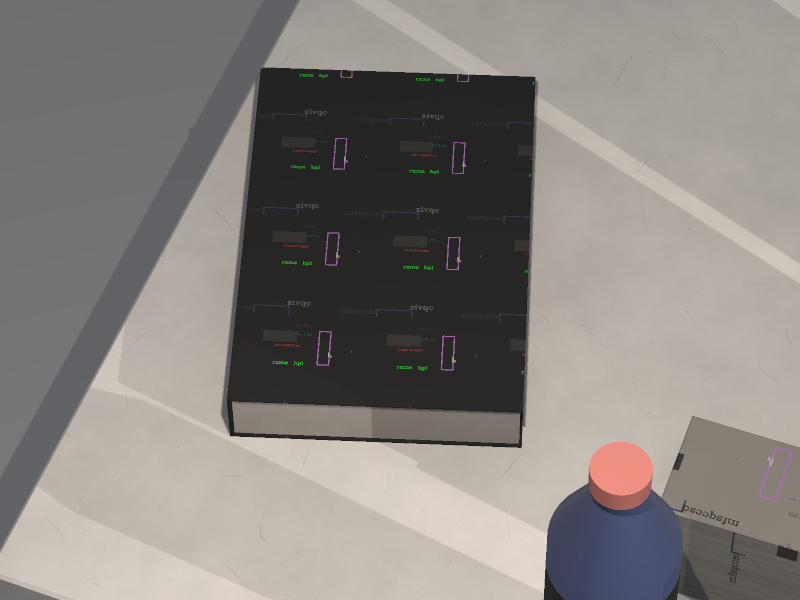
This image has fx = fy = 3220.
(1) How far from the bottle at (614, 534) is point (37, 401)? Report lengths in metres.
Solution: 1.25
(2) What's the distance from my viewpoint to the bottle at (614, 534)? Report lengths in metres.
Solution: 1.53
(3) Could you estimate how far point (729, 419) is from the camera? Report lengths in metres.
Solution: 1.78
